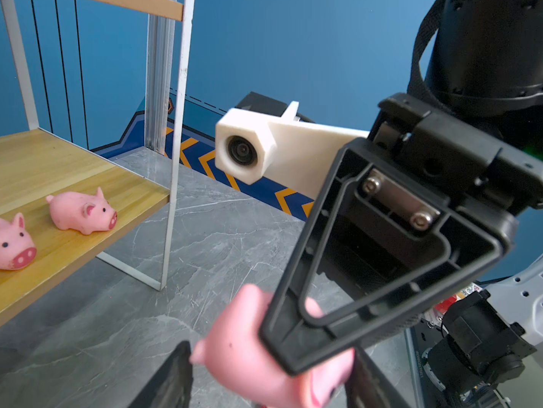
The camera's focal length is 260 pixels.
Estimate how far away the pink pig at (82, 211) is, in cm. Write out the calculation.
True size ~ 3.3 cm
Opposite edges: (79, 193), (86, 234)
Apparent size = sqrt((86 - 79)**2 + (234 - 193)**2) = 42 px
Depth = focal length * true size / apparent size = 260 * 3.3 / 42 = 20.4 cm
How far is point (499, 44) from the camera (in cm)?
12.0
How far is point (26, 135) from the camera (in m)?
0.307
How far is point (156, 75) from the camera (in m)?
0.666
